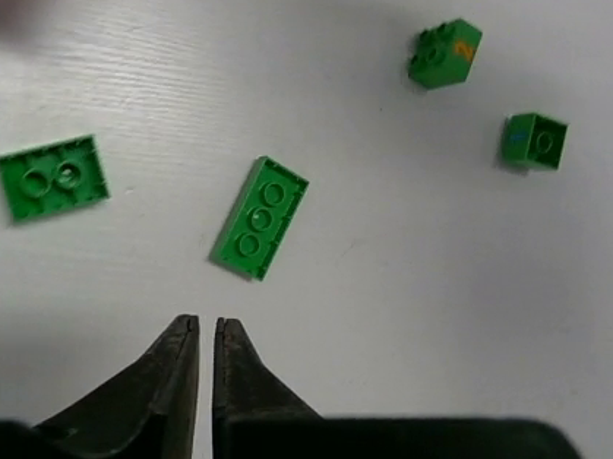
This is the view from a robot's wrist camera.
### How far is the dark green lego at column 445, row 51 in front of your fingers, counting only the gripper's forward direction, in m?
0.22 m

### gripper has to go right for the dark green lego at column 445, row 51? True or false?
true

